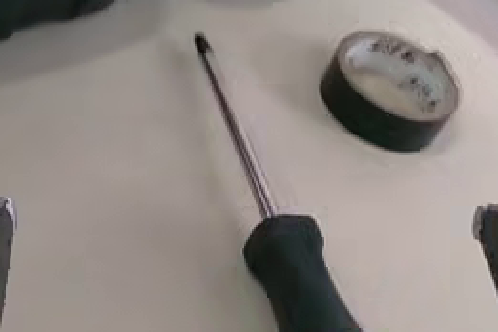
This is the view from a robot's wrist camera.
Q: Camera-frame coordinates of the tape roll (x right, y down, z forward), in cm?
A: (7.4, -4.2, 28.8)
